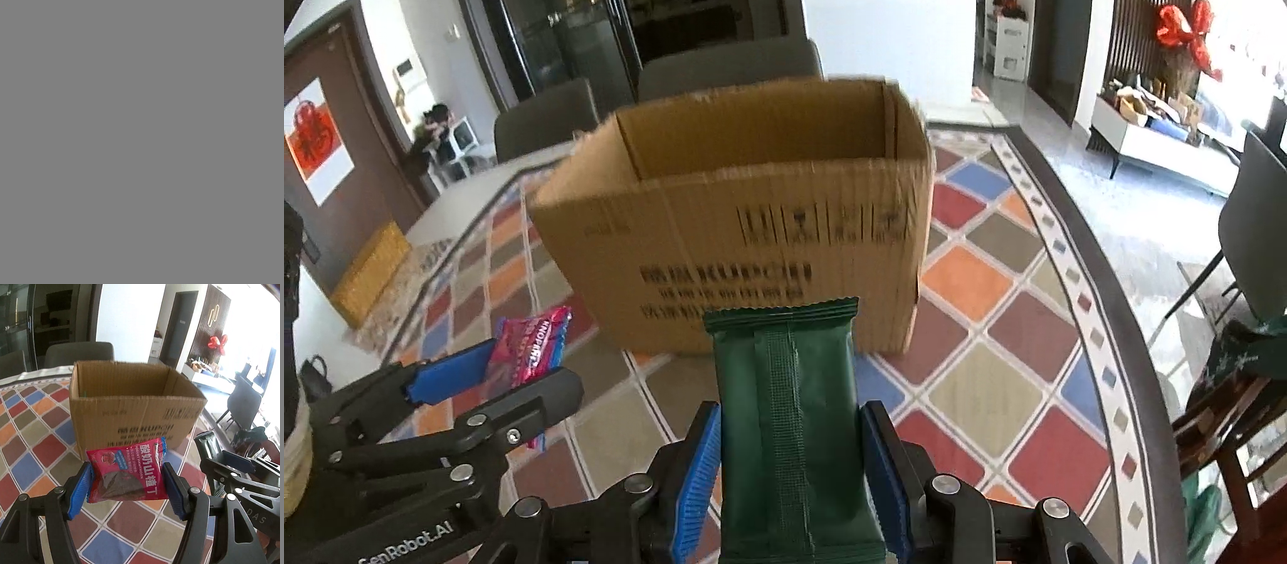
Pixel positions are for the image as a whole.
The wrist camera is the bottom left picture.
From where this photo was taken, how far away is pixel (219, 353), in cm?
Somewhere near 204 centimeters.
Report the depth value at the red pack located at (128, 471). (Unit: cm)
11 centimeters, roughly.
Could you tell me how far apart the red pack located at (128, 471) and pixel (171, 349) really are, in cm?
That's roughly 355 centimeters.
